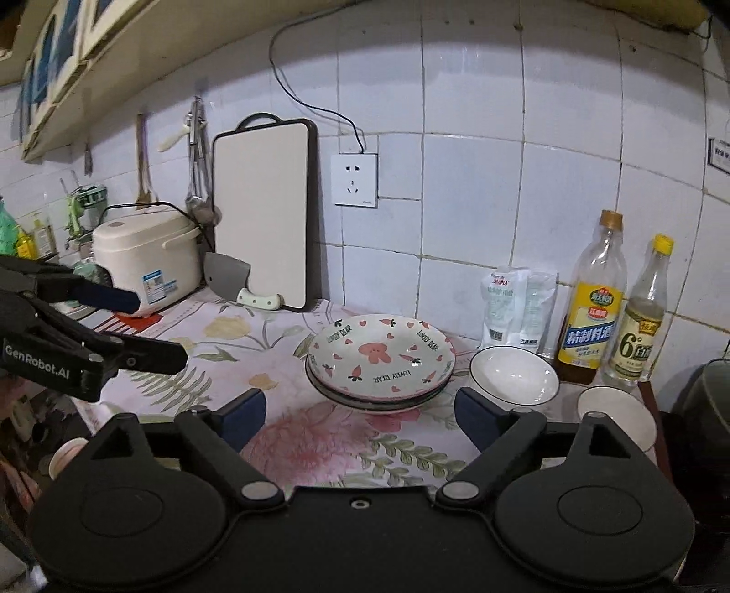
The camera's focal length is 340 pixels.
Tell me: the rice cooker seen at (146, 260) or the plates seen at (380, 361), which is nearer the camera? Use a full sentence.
The nearer to the camera, of the rice cooker seen at (146, 260) and the plates seen at (380, 361), is the plates.

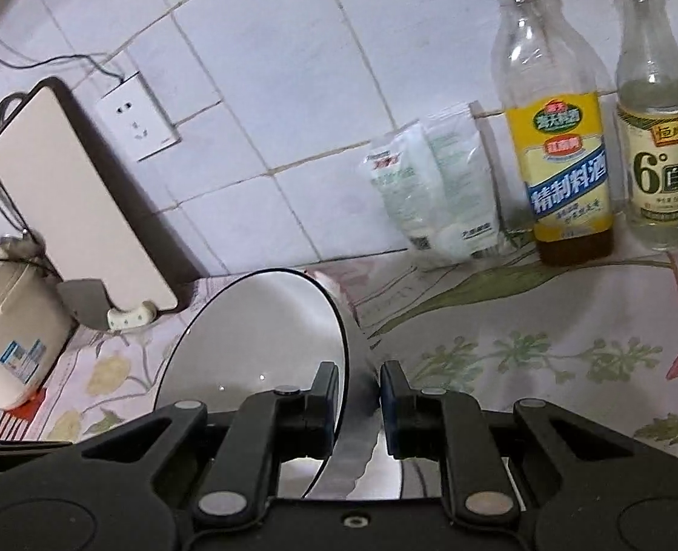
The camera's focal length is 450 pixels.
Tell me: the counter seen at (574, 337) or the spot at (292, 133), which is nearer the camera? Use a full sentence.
The nearer to the camera, of the counter seen at (574, 337) and the spot at (292, 133), is the counter seen at (574, 337).

